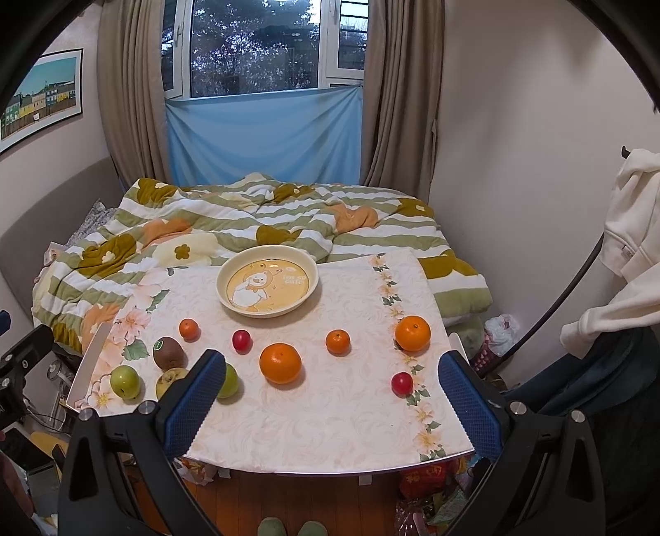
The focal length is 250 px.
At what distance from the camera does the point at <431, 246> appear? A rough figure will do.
Approximately 944 millimetres.
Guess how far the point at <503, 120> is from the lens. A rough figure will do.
It's about 644 millimetres away.
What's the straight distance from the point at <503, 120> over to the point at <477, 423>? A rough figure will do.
~1065 millimetres
